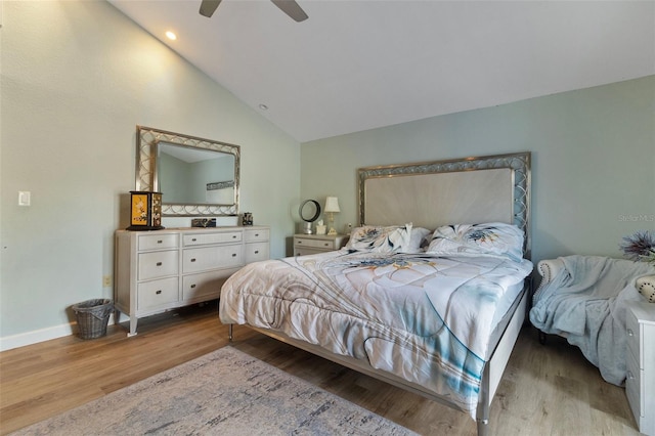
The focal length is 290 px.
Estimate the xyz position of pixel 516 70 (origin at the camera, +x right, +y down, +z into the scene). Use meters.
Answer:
(1.74, -1.36, 2.66)

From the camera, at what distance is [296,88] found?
3506 mm

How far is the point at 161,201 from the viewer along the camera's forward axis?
3.02 meters

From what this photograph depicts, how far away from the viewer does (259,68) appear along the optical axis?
3279 mm

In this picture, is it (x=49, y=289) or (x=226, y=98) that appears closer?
(x=49, y=289)

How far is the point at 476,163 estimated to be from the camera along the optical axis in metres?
3.28

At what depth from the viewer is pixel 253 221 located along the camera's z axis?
4.12 metres

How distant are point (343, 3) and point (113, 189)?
8.98 ft

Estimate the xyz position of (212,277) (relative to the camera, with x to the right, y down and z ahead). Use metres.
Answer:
(-1.25, 0.65, 3.14)

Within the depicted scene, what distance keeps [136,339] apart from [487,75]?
13.2 ft

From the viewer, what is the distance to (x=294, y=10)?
2033 millimetres

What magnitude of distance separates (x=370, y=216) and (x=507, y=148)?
1766mm

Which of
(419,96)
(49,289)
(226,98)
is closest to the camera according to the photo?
(49,289)

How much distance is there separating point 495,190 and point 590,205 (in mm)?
772

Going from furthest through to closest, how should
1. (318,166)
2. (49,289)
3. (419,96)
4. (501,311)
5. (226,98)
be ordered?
(318,166) → (226,98) → (419,96) → (49,289) → (501,311)

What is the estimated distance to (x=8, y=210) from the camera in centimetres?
234

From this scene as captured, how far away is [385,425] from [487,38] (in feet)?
9.52

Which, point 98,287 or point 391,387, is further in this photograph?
point 98,287

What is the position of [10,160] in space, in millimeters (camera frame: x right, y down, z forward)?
(-2557, -467, 2334)

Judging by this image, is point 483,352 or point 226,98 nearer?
point 483,352

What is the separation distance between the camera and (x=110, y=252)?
2854 mm

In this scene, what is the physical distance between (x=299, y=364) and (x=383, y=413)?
0.72 metres

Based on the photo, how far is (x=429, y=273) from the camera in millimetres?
1835
